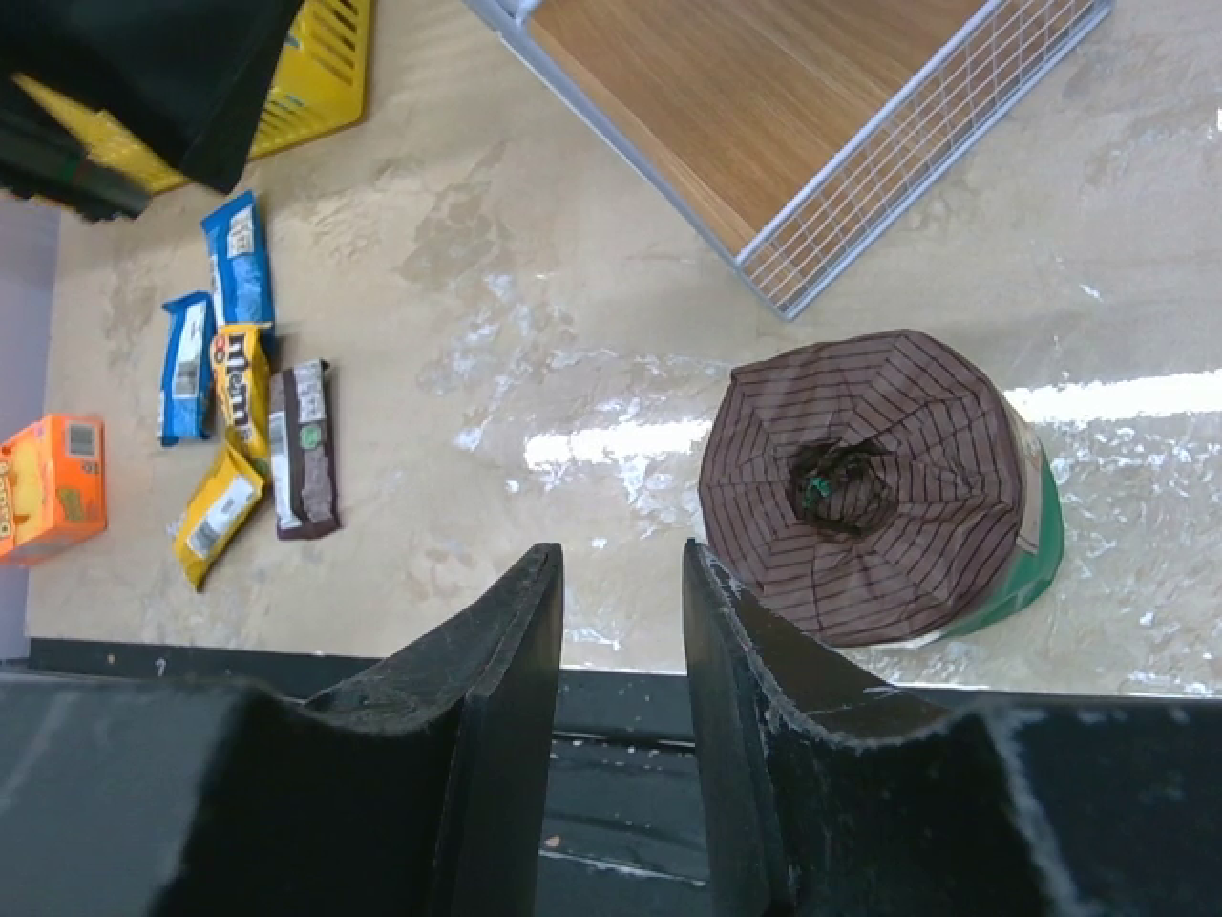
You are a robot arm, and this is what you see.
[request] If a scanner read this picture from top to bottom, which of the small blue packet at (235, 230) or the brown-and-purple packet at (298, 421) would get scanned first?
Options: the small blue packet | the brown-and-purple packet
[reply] the small blue packet
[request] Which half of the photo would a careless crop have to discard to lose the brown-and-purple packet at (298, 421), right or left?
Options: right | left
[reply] left
